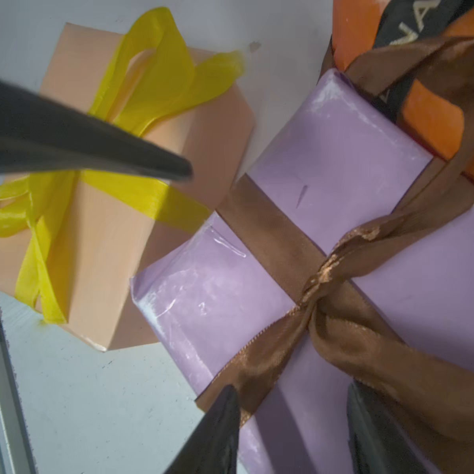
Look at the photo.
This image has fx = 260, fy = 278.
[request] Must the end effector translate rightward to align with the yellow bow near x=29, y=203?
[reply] no
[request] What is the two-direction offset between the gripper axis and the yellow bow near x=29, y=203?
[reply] 14.0 cm to the left and 4.0 cm up
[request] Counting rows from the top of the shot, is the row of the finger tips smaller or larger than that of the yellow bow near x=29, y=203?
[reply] larger
